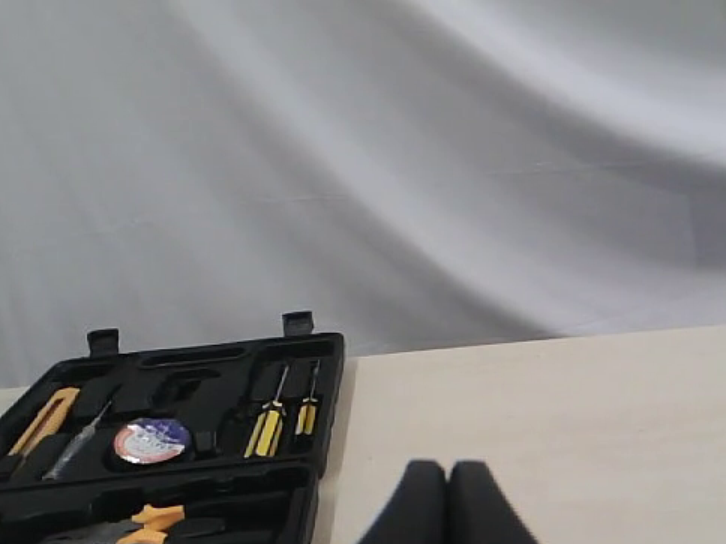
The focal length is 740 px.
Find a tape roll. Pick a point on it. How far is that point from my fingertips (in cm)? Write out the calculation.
Where the fingertips would meet: at (437, 536), depth: about 12.0 cm
Tape roll: at (152, 441), depth: about 53.9 cm
Forward = object depth - fingertip depth = 53.9 - 12.0 = 41.9 cm
Right of the fingertips: about -20.1 cm
Down from the fingertips: about 4.8 cm
Straight-line distance = sqrt(forward^2 + right^2 + down^2) = sqrt(41.9^2 + (-20.1)^2 + 4.8^2) = 46.7 cm
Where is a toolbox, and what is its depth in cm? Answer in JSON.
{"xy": [311, 511], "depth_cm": 45.9}
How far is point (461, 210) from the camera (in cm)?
106.7
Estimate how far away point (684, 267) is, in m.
1.041
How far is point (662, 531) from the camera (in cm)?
43.7
